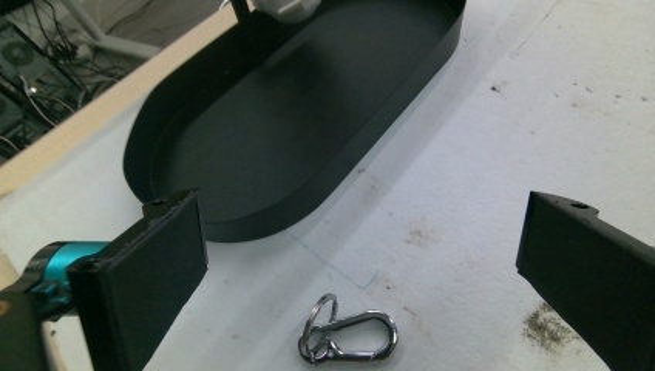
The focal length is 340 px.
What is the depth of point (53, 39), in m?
1.575
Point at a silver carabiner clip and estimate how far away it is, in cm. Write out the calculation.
Location: (326, 351)
Edge pixels: (306, 323), (390, 354)
Size in pixels = sqrt((390 - 306)**2 + (354 - 323)**2) = 90 px
True size ~ 4.3 cm
Distance from the camera = focal length * true size / size in pixels = 340 * 4.3 / 90 = 16.2 cm
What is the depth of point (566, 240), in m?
0.080
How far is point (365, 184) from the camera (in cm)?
20.9
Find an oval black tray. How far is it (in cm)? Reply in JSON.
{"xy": [263, 119], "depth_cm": 25.2}
